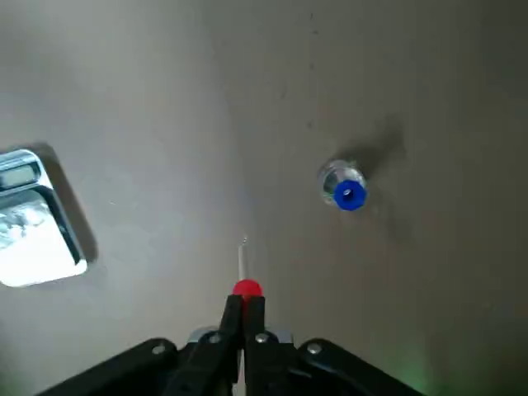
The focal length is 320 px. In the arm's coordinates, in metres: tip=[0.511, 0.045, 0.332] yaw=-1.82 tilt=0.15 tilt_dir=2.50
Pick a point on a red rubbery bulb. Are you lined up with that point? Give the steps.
Red rubbery bulb: pixel (247, 288)
Going straight down, the gripper lands at: (273, 179)
Offset right in the image ≈ -0.001 m
Offset up in the image ≈ 0.006 m (as if seen from straight overhead; perspective puts the point's pixel below the landing spot)
Image right, in the arm's axes = (cos(yaw), sin(yaw)) = (cos(-1.82), sin(-1.82)) = (-0.247, -0.969)
Image up, in the arm's axes = (-sin(yaw), cos(yaw)) = (0.969, -0.247)
Move = offset right * image right + offset up * image up = -0.001 * (-0.247, -0.969) + 0.006 * (0.969, -0.247) = (0.006, -0.001) m
Goal = tip + move = (0.511, 0.045) + (0.006, -0.001) = (0.517, 0.044) m
Length of the move = sqrt(0.006^2 + (-0.001)^2) = 0.006 m
Lined up (within 0.02 m)? 0.006 < 0.02, so yes
